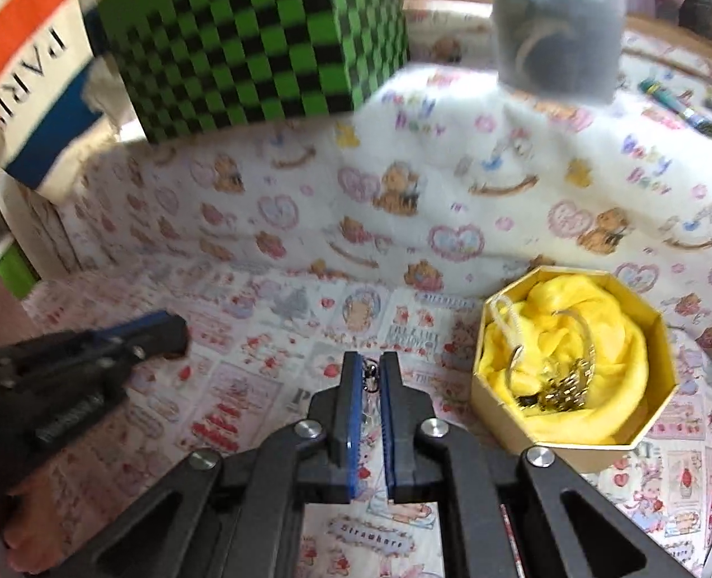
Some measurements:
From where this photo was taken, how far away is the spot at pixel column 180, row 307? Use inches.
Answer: Close to 11.1 in.
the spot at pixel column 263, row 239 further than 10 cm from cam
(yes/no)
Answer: Yes.
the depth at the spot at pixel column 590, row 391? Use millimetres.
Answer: 154 mm, roughly.
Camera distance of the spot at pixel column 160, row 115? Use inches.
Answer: Maybe 7.4 in.
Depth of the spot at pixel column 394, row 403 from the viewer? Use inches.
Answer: Depth: 3.4 in.
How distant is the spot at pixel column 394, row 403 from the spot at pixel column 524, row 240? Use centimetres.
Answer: Straight line: 15.3 cm.
